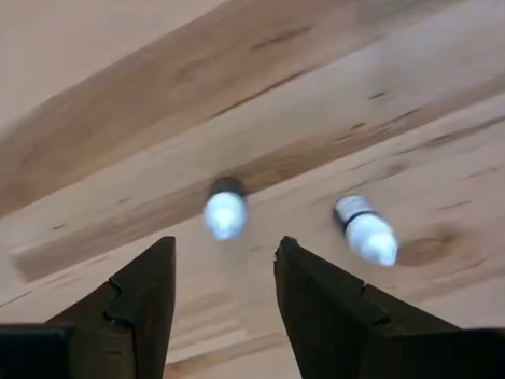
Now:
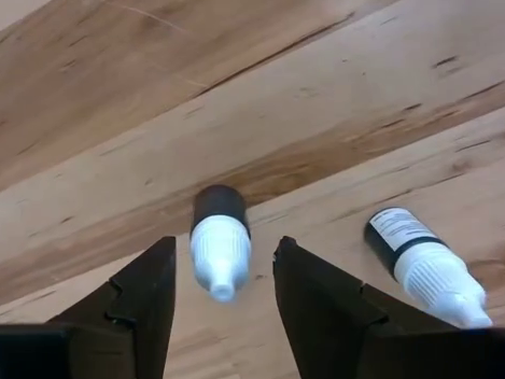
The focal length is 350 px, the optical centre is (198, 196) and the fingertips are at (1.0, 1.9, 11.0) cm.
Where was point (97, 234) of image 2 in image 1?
[143, 212]
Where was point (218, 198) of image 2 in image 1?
[226, 188]
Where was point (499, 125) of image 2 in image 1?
[421, 137]
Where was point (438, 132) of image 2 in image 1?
[379, 142]
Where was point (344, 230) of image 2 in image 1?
[317, 213]
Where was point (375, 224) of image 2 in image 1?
[339, 208]
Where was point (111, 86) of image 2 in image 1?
[156, 110]
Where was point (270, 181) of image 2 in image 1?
[264, 175]
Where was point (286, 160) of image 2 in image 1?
[275, 161]
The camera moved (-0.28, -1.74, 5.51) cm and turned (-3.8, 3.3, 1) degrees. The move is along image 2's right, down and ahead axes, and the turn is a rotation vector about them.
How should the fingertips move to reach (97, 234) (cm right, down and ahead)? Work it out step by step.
Match in image 1: (143, 212)
Lens distortion: small
Corrected for the turn = (143, 212) rotated by (3.8, -3.3, -1) degrees = (122, 190)
Disparity in y = 190 - 234 = -44 px
Pixels from centre = 190 - 196 = -6 px
Depth = (focal length * move down - pixels from centre * move ahead) / disparity = (350 * (-1.74) - (-6) * 5.51) / (-44) = (-609 - (-33.06)) / (-44) = -575.94 / (-44) = 13.1 cm
Right of the camera = (x - centre x) * depth / focal length = (97 - 198) * 13.1 / 350 = -3.8 cm
Down from the camera = (y - centre y) * depth / focal length = (234 - 196) * 13.1 / 350 = 1.4 cm
Offset = (right, down, depth) - fingertips = (-3.8, 1.4, 13.1) - (1.0, 1.9, 11.0) = (-4.8, -0.5, 2.1) cm
Between the fingers? no
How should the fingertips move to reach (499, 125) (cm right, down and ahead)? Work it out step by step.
Match in image 1: (421, 137)
Lens distortion: small
Corrected for the turn = (421, 137) rotated by (3.8, -3.3, -1) degrees = (395, 112)
Disparity in x = 395 - 499 = -104 px
Pixels from centre = 395 - 198 = 197 px
Depth = (focal length * move right - pixels from centre * move ahead) / disparity = (350 * (-0.28) - 197 * 5.51) / (-104) = (-98 - 1085.47) / (-104) = -1183.47 / (-104) = 11.4 cm
Right of the camera = (x - centre x) * depth / focal length = (499 - 198) * 11.4 / 350 = 9.8 cm
Down from the camera = (y - centre y) * depth / focal length = (125 - 196) * 11.4 / 350 = -2.3 cm
Offset = (right, down, depth) - fingertips = (9.8, -2.3, 11.4) - (1.0, 1.9, 11.0) = (8.8, -4.2, 0.4) cm
Between the fingers? no
